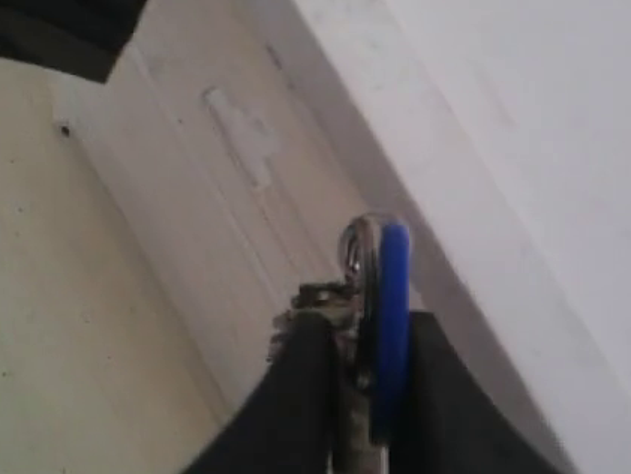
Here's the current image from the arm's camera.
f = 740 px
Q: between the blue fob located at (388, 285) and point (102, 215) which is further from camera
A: point (102, 215)
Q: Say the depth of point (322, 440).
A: 98 millimeters
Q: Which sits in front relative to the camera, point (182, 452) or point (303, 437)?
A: point (303, 437)
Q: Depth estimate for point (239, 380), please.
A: 344 millimeters
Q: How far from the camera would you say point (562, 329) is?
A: 144 millimeters
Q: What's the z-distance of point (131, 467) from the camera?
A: 333 millimeters
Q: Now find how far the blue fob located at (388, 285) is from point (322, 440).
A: 23 millimeters
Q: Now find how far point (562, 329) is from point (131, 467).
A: 240 millimeters
